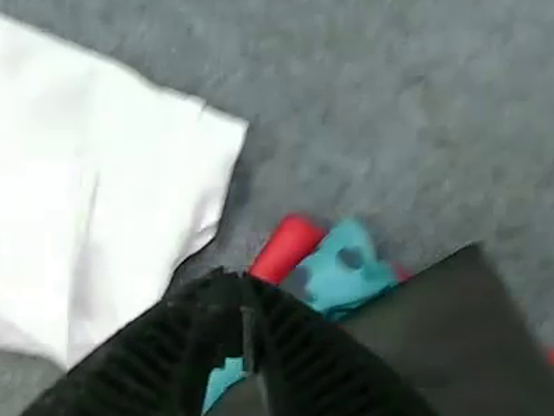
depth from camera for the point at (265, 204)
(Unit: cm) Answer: 27.9
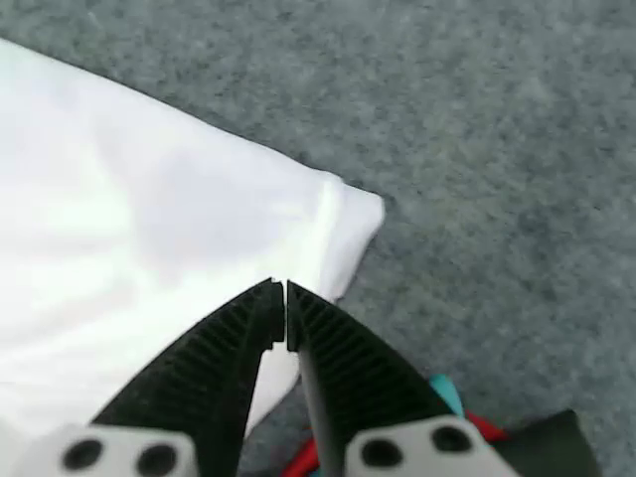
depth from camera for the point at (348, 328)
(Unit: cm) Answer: 10.8
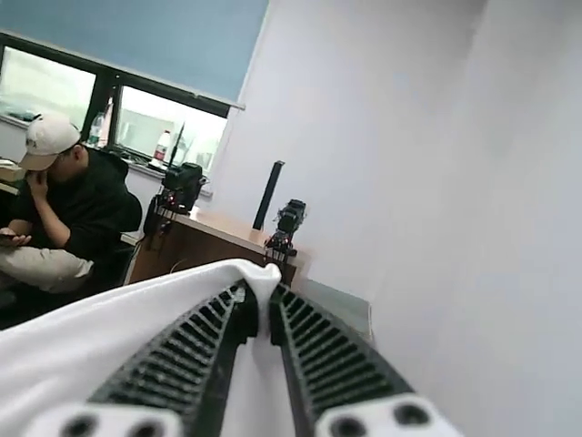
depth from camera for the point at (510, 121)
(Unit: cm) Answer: 147.8
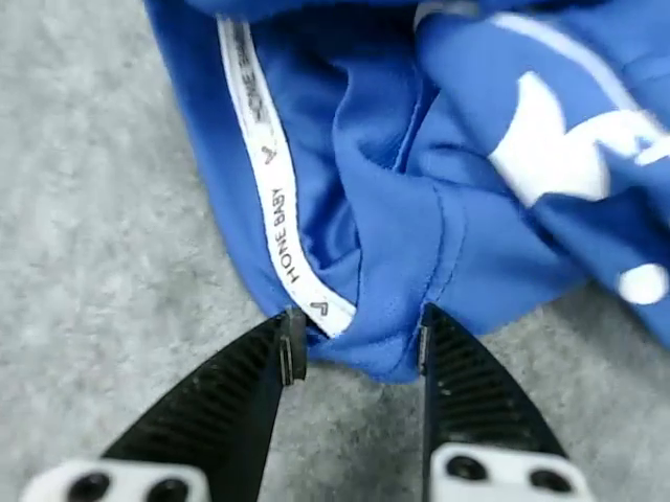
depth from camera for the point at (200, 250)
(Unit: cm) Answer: 11.7
